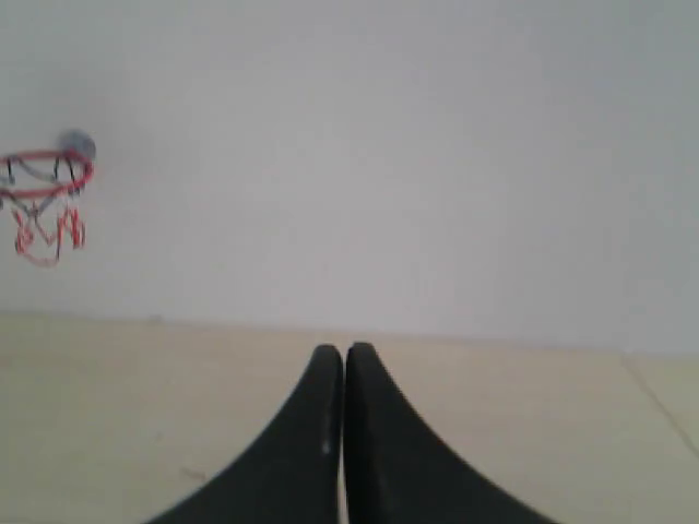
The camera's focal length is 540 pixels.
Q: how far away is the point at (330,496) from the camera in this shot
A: 6.5 cm
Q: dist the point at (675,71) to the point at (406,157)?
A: 27.4 cm
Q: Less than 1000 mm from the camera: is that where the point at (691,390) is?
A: Yes
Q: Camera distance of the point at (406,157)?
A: 58.0 cm
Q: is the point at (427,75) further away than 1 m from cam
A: No
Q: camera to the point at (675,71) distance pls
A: 53.5 cm
